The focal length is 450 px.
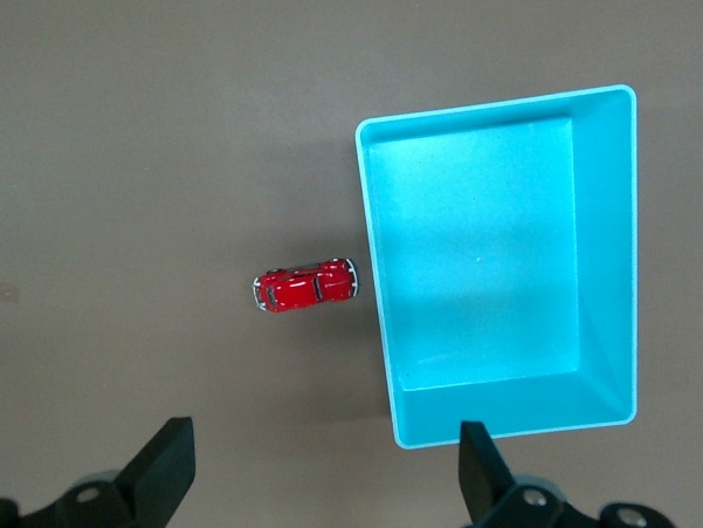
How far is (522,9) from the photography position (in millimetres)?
451

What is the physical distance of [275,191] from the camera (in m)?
0.495

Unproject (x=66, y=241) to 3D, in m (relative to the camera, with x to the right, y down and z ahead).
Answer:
(-0.321, -0.025, 0.511)

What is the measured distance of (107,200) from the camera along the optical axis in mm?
501

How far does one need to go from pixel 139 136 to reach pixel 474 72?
359 millimetres

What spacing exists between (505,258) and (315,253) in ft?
0.700

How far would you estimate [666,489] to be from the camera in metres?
0.559

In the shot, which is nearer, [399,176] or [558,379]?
[399,176]

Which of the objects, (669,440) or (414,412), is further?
(669,440)

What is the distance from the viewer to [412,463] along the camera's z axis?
560 mm

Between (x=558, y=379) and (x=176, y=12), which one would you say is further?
(x=558, y=379)

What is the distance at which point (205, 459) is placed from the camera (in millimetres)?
565

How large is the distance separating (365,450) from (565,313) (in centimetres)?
29.1

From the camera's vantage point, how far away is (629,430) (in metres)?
0.543

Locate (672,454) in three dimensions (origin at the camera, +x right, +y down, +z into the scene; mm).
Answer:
(400, 238, 549)

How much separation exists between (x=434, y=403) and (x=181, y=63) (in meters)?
0.459

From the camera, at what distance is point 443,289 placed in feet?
1.684

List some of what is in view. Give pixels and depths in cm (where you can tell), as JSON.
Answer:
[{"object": "bin", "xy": [380, 288]}, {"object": "red toy", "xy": [305, 285], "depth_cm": 47.7}]
